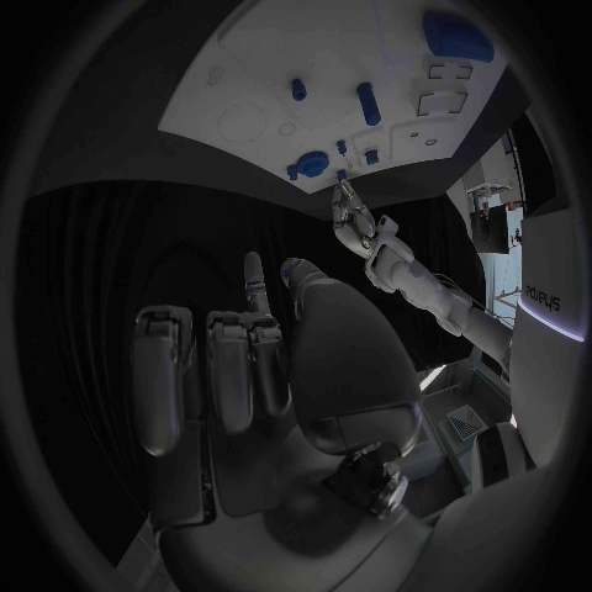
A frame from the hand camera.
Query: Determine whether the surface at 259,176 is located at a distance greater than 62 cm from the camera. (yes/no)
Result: No
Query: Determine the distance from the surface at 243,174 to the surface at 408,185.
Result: 51.1 cm
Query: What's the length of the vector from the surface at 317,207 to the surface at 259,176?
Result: 35.1 cm
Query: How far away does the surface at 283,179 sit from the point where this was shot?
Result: 33.9 cm
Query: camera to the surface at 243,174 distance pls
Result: 28.2 cm
